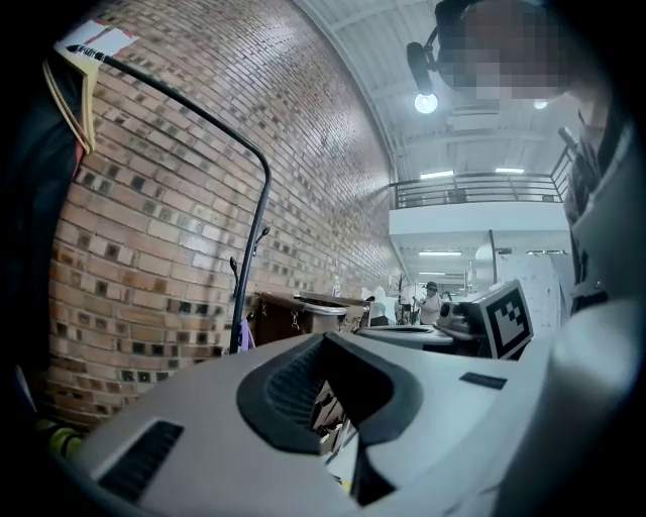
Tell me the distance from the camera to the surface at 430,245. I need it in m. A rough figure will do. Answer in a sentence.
From where the picture was taken, the surface at 430,245 is about 3.7 m away.
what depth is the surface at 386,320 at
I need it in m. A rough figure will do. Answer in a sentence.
The surface at 386,320 sits 0.9 m from the camera.
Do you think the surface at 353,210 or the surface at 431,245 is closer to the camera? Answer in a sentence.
The surface at 353,210 and the surface at 431,245 differ in depth, and the closer of them is the surface at 353,210.
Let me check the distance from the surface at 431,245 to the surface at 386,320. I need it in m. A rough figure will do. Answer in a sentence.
The Euclidean distance from the surface at 431,245 to the surface at 386,320 measures 3.9 m.
